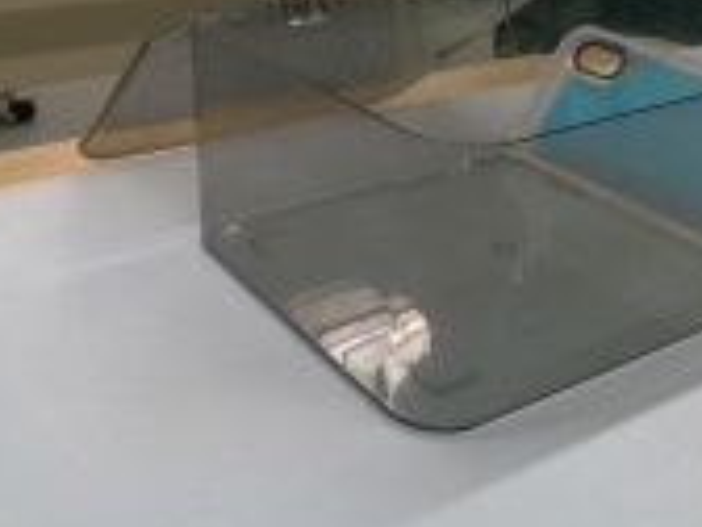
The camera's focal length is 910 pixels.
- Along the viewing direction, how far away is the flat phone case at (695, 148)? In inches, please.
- 11.6 inches
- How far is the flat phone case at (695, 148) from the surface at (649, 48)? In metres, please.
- 0.167 metres
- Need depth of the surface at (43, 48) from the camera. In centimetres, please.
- 143.6 centimetres
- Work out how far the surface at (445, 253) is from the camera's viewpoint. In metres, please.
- 0.257 metres
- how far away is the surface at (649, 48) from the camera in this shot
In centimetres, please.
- 44.4 centimetres
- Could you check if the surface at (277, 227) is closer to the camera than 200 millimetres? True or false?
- false
